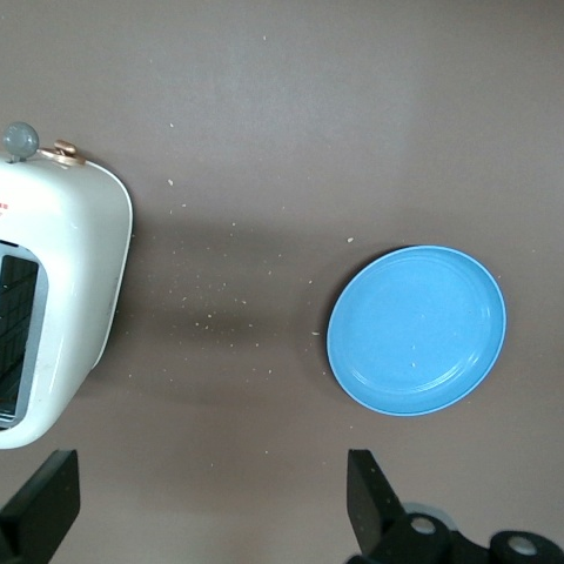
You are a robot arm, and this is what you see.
Set the gripper width for the blue plate located at (x=416, y=330): how wide is it? -> 7.9 inches
distance camera the toaster located at (x=11, y=310) -> 14.2 inches
Using depth, how far is the blue plate located at (x=416, y=330) from the toaster located at (x=11, y=310)? -> 16.2 inches
